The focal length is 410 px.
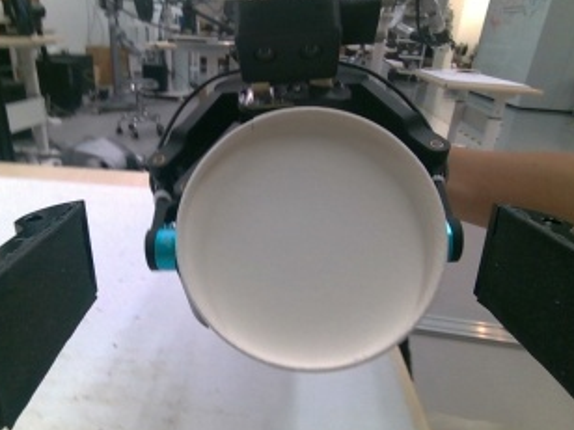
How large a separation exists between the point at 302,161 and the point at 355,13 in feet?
0.339

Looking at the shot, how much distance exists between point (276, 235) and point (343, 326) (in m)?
0.026

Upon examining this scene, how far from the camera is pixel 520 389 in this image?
1141 millimetres

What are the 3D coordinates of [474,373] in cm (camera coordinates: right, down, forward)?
(51.8, 44.2, 118.1)

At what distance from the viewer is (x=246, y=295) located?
0.094 m

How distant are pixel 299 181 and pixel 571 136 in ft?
16.486

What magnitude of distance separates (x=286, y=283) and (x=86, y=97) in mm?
4078

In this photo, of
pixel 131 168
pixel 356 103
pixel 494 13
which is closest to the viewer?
pixel 356 103

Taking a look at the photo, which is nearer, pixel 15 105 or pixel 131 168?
pixel 131 168

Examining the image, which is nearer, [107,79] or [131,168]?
[131,168]

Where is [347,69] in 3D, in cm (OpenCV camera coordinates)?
(2.7, -6.6, 18.7)

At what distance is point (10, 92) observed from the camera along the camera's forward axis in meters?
2.229

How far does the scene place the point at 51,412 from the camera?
0.224 m

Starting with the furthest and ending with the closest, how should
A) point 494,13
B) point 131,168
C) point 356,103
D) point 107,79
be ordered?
point 494,13, point 107,79, point 131,168, point 356,103

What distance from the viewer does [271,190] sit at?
101mm

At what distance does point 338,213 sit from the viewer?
10.1 cm

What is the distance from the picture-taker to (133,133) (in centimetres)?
314.2

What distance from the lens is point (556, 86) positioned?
447.4cm

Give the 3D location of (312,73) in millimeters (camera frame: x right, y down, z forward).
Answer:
(10, -60, 173)

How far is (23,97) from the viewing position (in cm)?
229.5

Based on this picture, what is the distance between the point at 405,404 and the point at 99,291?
0.250 metres

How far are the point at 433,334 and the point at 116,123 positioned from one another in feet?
10.040

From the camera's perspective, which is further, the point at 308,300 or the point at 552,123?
the point at 552,123
